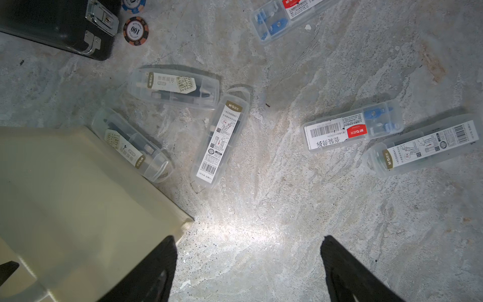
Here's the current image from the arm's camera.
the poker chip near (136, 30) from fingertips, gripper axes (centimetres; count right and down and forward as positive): [-17.1, -12.5, +24.9]
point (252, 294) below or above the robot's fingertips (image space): below
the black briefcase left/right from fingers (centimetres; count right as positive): -21.6
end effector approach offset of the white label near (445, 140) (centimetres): 14.1
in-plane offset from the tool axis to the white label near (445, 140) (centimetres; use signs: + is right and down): [+25.9, +0.0]
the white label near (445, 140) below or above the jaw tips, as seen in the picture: above
